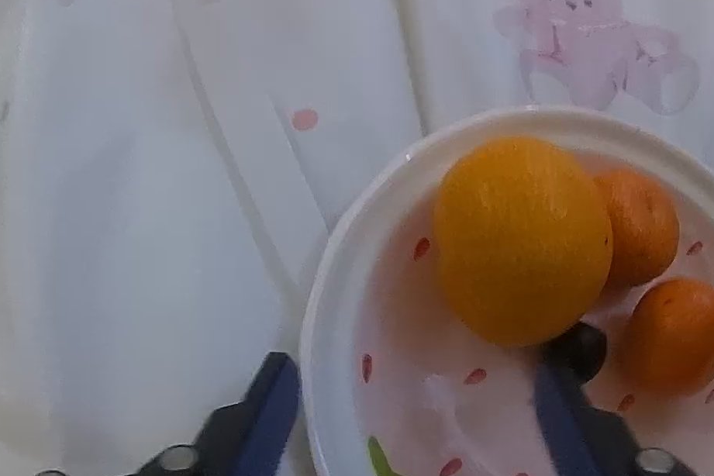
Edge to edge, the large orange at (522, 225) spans 5.1 centimeters.
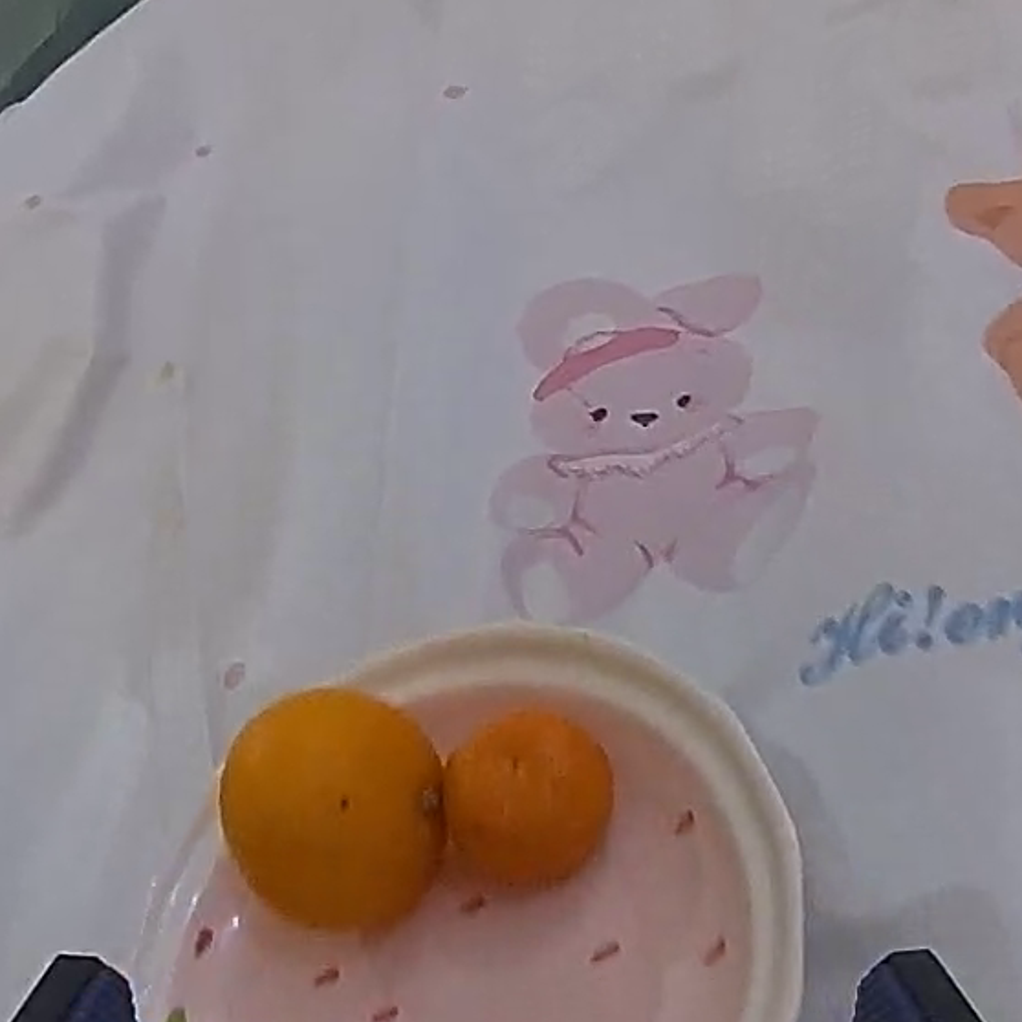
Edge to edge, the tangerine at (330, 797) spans 5.8 centimeters.
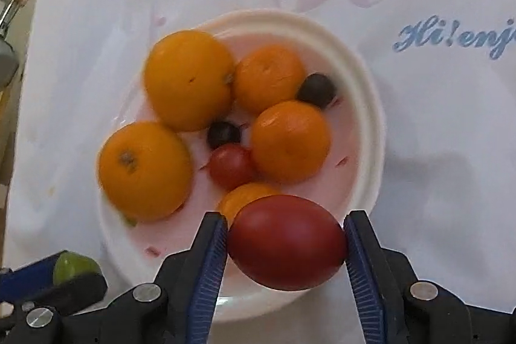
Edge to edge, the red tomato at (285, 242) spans 3.8 centimeters.
